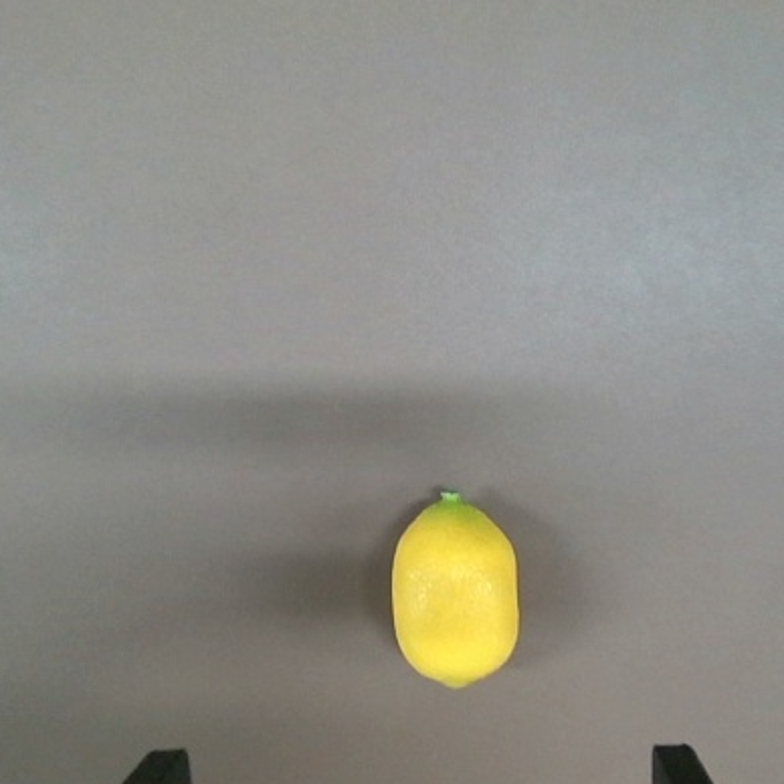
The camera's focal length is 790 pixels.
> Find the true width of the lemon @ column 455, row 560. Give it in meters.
0.056
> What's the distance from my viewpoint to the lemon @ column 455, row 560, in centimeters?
34.5
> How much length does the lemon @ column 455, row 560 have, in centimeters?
9.1
